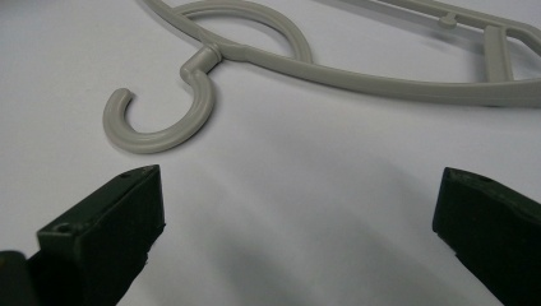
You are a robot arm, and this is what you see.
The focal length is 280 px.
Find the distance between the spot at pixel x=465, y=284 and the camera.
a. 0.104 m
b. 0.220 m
a.
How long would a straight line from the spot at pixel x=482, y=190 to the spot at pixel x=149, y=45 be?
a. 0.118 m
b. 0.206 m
b.
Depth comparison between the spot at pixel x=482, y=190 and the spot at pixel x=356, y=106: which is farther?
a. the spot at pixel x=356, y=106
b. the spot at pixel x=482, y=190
a.
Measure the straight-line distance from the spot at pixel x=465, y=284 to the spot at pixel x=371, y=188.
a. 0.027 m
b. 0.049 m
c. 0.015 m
b.
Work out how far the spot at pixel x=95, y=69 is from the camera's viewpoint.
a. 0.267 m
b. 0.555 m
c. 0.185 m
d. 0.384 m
c.
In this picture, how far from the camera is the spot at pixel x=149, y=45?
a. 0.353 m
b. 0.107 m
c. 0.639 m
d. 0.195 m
d.
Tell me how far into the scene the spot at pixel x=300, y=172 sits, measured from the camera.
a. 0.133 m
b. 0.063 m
a.
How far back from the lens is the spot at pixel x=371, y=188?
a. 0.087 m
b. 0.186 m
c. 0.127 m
c.
